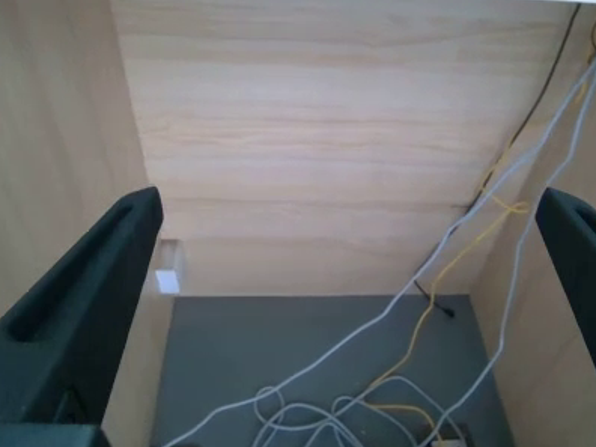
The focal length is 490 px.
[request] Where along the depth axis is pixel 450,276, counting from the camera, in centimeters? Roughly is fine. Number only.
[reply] 120
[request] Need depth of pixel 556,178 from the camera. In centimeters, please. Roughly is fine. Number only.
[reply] 90
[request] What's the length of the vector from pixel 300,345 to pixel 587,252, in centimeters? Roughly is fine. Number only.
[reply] 107
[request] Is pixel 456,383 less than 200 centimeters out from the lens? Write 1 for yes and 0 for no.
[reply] 1
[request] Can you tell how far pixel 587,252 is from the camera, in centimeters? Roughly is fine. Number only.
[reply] 11
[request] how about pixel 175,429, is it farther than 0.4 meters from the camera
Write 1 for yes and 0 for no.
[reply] 1
